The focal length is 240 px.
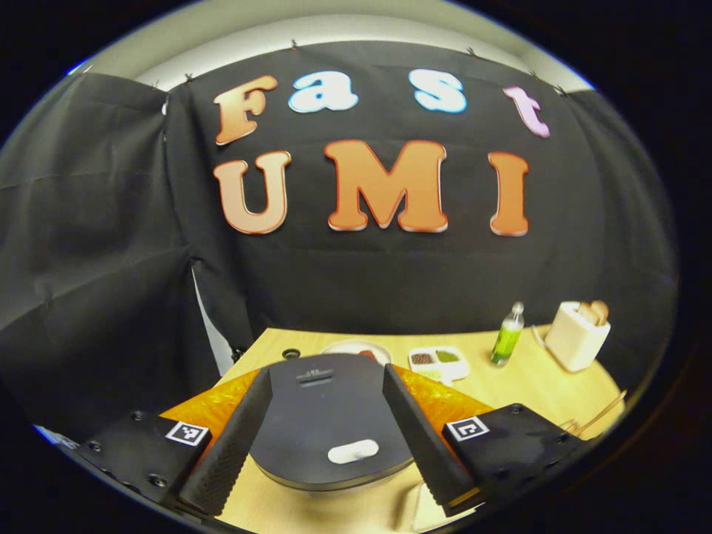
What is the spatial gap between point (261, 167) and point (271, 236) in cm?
29.0

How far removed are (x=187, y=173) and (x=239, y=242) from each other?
446 mm

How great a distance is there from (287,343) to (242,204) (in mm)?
591

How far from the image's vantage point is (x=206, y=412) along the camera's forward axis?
0.255 ft

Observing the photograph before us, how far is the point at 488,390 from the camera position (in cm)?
44.2

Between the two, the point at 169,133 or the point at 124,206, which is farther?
the point at 169,133

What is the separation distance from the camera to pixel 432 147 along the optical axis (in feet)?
2.037

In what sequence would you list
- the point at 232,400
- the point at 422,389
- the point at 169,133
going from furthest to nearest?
the point at 169,133
the point at 422,389
the point at 232,400

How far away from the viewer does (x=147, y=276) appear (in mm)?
624

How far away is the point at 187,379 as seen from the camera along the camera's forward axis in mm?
736

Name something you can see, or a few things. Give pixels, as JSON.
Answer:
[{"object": "closed cooker", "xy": [331, 426]}, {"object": "smooth pale button", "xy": [354, 451]}]

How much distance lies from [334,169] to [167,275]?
2.600 ft

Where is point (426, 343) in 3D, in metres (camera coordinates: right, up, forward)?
(0.231, -0.274, 0.702)

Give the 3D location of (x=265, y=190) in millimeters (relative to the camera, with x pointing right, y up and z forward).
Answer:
(-304, 304, 742)

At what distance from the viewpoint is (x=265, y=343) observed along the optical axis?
717mm

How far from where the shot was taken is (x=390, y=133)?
2.056 feet

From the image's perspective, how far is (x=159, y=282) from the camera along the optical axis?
0.684m

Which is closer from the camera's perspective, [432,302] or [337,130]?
[337,130]
